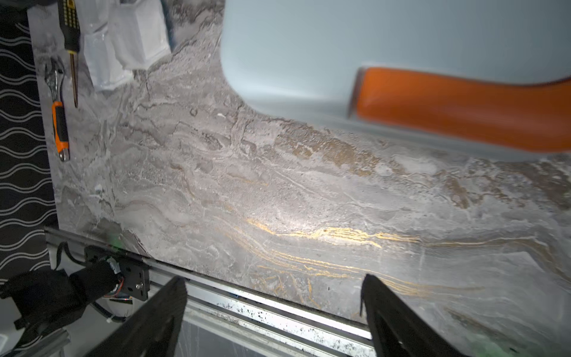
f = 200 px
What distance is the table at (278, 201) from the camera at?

The photo places the table at (278, 201) at a depth of 26.6 cm.

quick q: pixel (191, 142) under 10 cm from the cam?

no

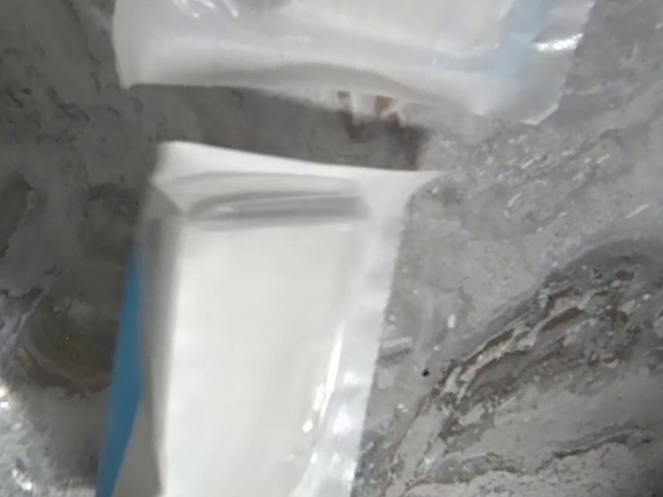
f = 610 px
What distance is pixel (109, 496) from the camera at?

The photo places pixel (109, 496) at a depth of 9.1 cm.

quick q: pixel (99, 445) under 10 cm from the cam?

no

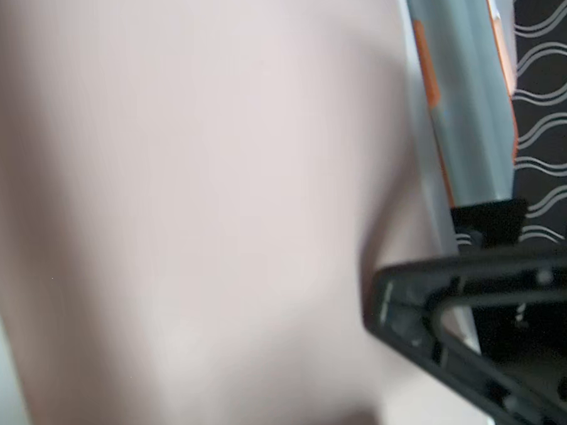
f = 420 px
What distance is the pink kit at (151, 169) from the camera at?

The photo places the pink kit at (151, 169) at a depth of 5.4 cm.

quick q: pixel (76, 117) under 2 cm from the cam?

no

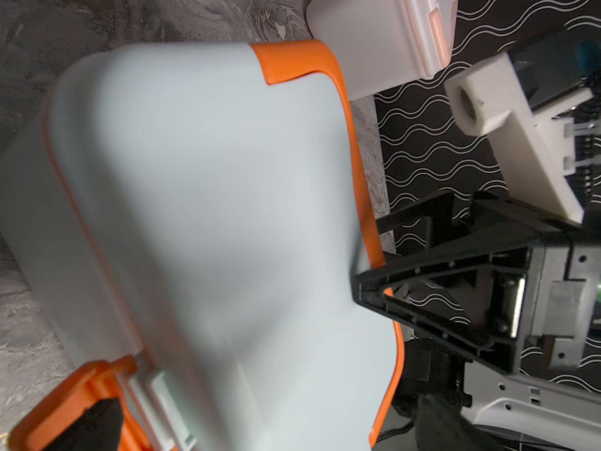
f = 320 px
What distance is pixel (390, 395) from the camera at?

The photo places pixel (390, 395) at a depth of 20.9 cm.

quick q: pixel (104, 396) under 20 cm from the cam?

yes

